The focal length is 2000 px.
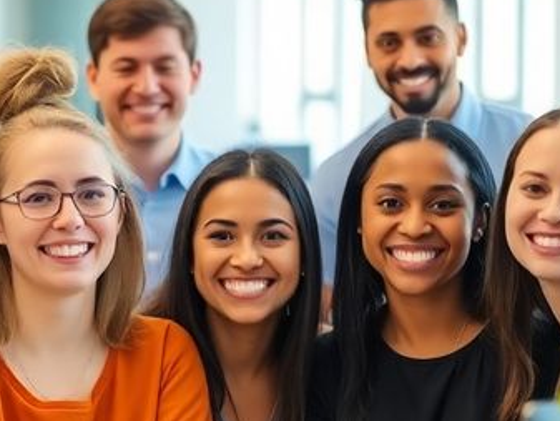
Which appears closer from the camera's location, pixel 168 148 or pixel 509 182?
pixel 509 182

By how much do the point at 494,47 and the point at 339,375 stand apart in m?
8.41

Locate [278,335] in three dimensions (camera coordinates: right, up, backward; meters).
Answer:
(0.00, -0.18, -2.91)

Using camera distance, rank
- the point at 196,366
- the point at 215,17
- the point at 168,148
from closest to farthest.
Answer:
the point at 196,366 < the point at 168,148 < the point at 215,17

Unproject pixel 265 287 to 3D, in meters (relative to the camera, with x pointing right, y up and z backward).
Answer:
(-0.02, -0.11, -2.82)

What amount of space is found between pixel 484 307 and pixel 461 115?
1.31m

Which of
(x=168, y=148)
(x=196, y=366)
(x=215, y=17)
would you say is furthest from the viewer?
(x=215, y=17)

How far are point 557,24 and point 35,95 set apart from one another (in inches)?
263

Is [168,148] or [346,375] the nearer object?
[346,375]

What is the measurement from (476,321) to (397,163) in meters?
0.25

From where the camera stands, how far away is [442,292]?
114 inches

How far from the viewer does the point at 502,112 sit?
167 inches

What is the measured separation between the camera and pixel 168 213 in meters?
4.14

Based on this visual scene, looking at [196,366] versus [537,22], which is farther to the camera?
[537,22]

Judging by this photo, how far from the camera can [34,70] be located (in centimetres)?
304

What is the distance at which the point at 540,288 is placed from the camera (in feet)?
9.41

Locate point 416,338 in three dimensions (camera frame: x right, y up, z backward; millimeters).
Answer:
(195, -184, -2890)

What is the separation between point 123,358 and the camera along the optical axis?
2689mm

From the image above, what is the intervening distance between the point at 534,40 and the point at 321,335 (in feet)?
26.4

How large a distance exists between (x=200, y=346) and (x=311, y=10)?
10718 millimetres

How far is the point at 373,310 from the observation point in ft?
9.66

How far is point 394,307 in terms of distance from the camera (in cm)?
291

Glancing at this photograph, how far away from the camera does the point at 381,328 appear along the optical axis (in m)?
2.93
